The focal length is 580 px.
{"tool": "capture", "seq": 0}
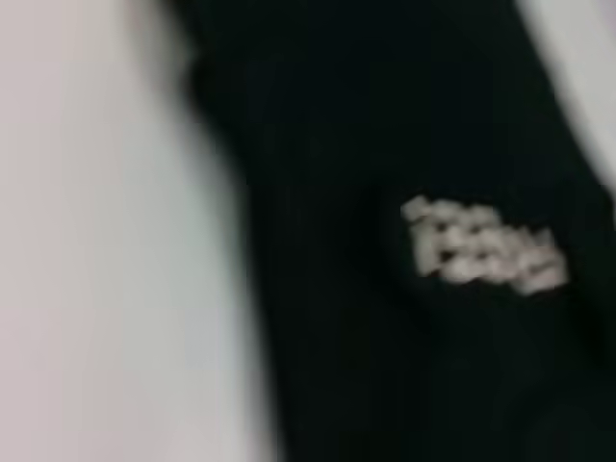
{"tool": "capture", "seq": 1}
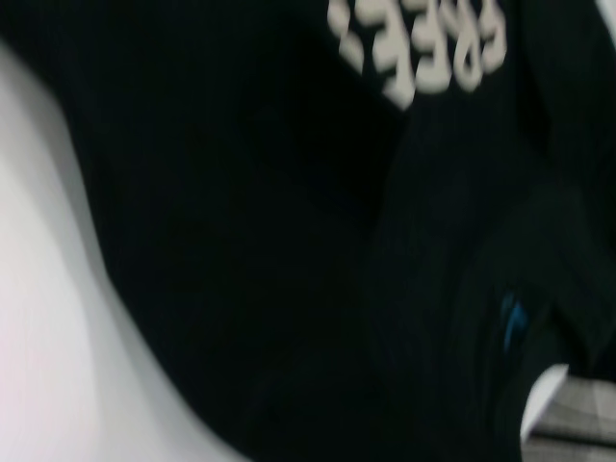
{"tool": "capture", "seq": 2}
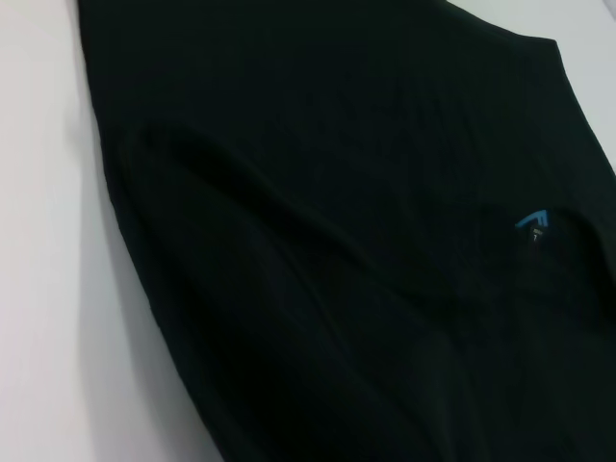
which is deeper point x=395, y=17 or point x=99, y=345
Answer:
point x=395, y=17
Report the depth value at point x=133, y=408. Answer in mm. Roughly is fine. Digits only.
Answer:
193
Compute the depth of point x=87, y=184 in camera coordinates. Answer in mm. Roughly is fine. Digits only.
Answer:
223
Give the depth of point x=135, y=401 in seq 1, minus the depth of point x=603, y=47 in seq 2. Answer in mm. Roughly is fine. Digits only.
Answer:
-587
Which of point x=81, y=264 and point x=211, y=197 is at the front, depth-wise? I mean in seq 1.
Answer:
point x=81, y=264
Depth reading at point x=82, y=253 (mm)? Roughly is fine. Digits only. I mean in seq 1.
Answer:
172
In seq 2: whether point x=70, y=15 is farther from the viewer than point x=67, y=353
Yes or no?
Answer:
yes
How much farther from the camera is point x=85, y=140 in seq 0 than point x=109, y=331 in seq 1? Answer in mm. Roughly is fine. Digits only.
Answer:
69
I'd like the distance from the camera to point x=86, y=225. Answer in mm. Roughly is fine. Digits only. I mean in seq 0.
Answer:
230
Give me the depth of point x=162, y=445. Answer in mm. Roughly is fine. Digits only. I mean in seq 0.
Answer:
215
